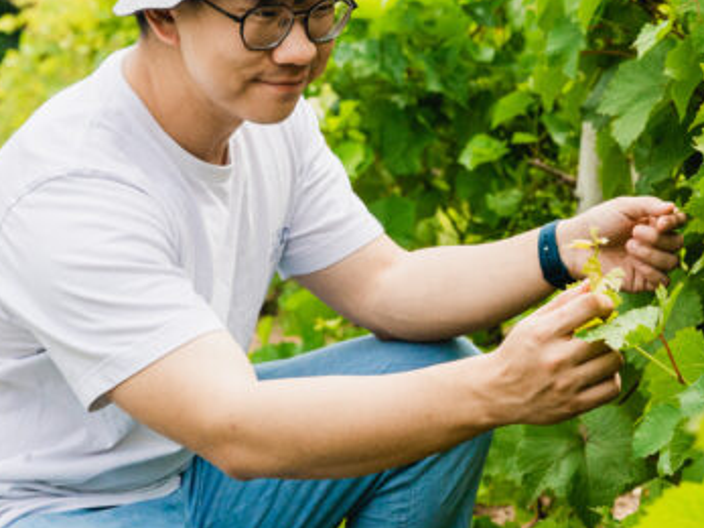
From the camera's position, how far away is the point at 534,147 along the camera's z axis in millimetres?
3550

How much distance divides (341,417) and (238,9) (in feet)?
2.34

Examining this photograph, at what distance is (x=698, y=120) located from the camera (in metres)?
1.76

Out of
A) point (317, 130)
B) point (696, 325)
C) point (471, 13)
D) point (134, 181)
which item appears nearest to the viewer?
point (696, 325)

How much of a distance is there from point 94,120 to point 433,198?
1.55 meters

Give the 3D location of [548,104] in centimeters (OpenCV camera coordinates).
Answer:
(41, -33, 284)

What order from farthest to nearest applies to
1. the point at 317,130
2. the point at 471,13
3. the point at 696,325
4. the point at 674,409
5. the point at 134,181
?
the point at 471,13 > the point at 317,130 > the point at 134,181 > the point at 696,325 > the point at 674,409

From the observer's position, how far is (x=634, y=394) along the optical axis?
88.5 inches

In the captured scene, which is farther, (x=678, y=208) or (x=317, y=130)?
(x=317, y=130)

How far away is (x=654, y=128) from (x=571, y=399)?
1.76 feet

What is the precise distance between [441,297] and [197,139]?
546 mm

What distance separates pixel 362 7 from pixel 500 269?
1091 millimetres

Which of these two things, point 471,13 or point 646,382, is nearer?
point 646,382

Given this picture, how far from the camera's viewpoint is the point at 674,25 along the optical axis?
2.00 m

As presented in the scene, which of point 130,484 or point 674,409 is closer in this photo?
point 674,409

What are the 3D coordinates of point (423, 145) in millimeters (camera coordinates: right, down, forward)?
(189, -317, 3653)

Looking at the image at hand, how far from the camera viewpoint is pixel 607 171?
2.46 meters

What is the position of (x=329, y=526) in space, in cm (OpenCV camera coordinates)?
(-4, 50, 268)

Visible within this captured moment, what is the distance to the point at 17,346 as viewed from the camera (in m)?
2.41

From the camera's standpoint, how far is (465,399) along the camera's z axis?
6.50 feet

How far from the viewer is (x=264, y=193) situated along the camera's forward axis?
8.77 ft

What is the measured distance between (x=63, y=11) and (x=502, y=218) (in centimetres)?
499

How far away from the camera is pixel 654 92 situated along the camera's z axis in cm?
211
